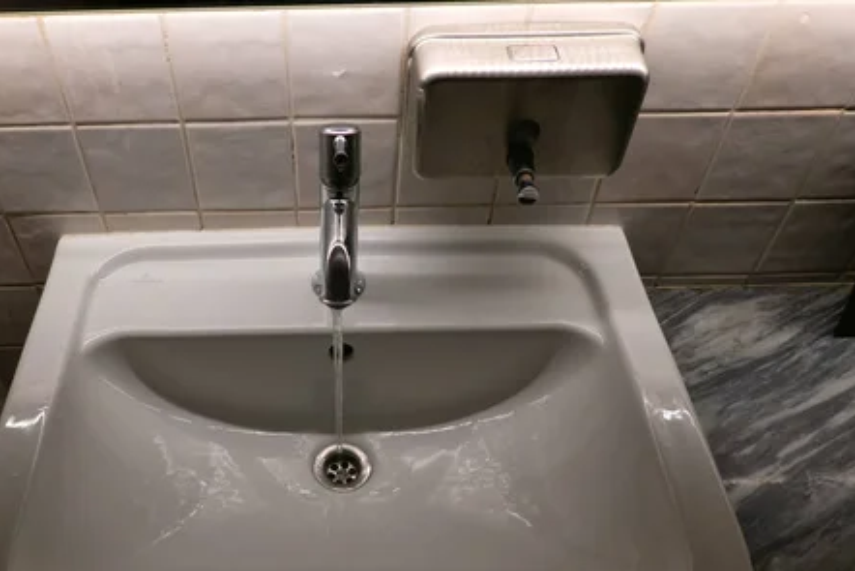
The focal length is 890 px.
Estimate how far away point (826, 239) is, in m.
0.896
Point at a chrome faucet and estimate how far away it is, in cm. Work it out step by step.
Pixel: (339, 217)
Edge pixels: (337, 308), (341, 126)
Size in pixels = √((341 - 337)² + (308 - 126)²) = 182 px
True size ≈ 14.4 cm
Depth = focal length × true size / size in pixels = 890 × 14.4 / 182 = 70.4 cm
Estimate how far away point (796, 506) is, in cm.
79.0
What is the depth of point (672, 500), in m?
0.692
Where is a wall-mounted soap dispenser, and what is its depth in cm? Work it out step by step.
Pixel: (525, 101)
Edge pixels: (407, 111), (645, 91)
Size in pixels = √((645 - 407)² + (111 - 91)²) = 239 px
True size ≈ 19.2 cm
Depth = focal length × true size / size in pixels = 890 × 19.2 / 239 = 71.5 cm
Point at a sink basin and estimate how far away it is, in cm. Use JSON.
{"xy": [383, 570], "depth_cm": 79.8}
